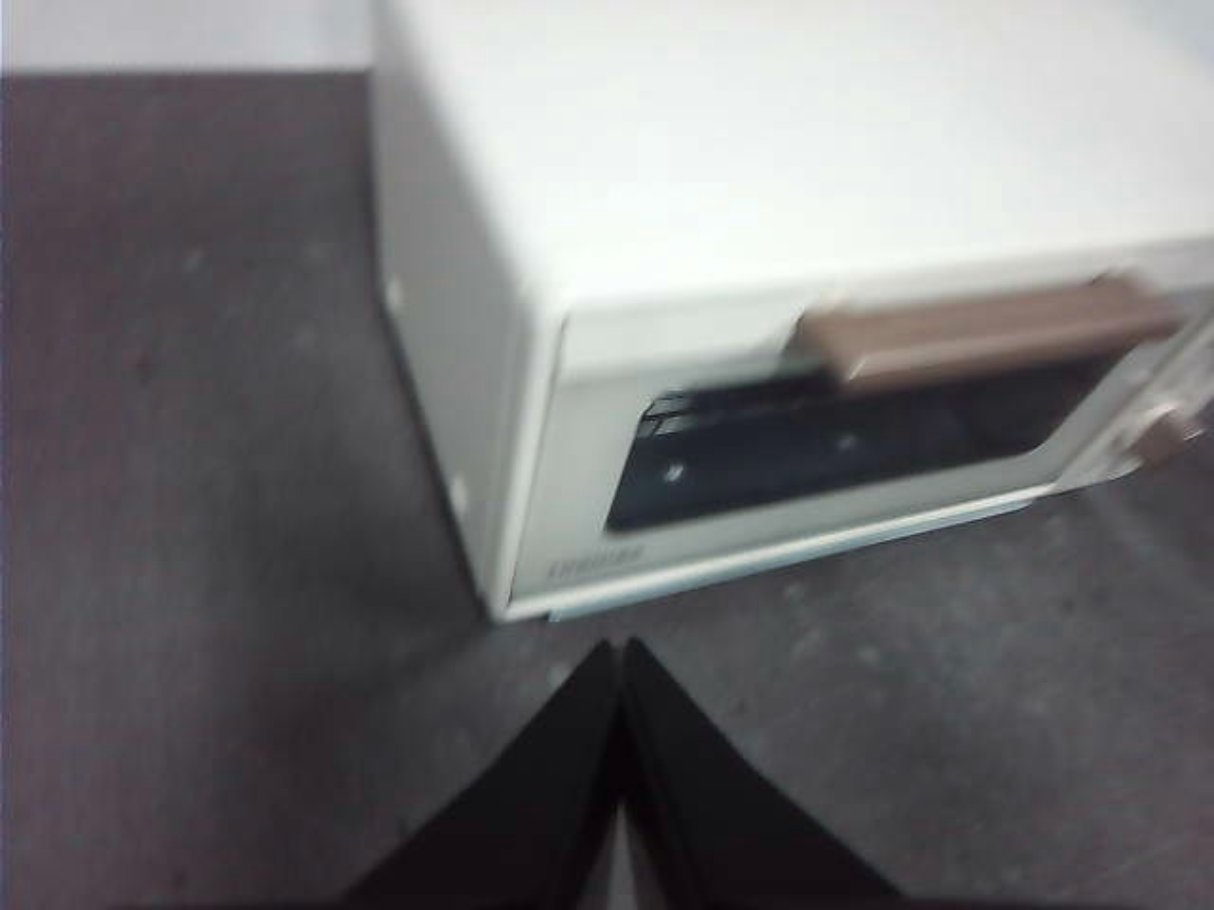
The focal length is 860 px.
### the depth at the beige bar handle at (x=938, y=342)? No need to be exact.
It's about 25 centimeters away.

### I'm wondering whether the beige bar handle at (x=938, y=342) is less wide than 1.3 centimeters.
No

